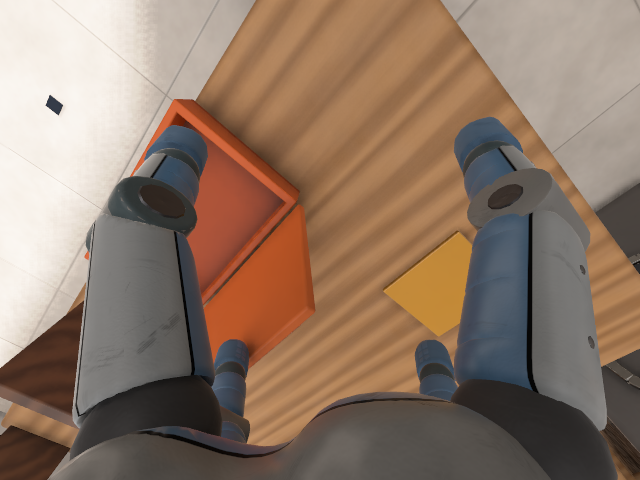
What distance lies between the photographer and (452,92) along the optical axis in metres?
0.260

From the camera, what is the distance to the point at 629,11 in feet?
2.764

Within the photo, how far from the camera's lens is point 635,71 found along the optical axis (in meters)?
0.911

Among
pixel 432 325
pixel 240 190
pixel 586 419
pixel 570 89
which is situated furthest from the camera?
pixel 570 89

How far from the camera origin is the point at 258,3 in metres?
0.236

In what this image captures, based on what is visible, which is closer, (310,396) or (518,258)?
(518,258)

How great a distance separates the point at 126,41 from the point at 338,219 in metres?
1.105

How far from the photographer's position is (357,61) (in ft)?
0.825

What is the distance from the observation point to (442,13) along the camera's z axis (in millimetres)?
235

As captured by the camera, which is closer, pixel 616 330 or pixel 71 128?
pixel 616 330

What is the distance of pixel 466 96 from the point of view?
26.2 cm

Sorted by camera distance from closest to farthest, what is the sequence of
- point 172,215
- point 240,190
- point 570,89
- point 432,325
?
point 172,215 < point 240,190 < point 432,325 < point 570,89

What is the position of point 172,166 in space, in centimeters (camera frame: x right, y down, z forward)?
(-5.0, -2.5, 9.2)

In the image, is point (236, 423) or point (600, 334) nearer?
point (236, 423)

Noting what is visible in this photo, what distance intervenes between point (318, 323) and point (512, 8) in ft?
3.699

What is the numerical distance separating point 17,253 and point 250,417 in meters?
1.581

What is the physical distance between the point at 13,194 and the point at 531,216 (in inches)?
70.16

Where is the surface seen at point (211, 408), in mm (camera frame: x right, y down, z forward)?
(-20, 30, 49)

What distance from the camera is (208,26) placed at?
892 mm

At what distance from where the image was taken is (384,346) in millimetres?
415

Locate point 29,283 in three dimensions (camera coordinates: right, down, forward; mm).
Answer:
(-1490, 223, 1399)

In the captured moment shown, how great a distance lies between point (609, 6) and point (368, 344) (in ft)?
4.170

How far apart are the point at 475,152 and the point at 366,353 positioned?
0.385 metres
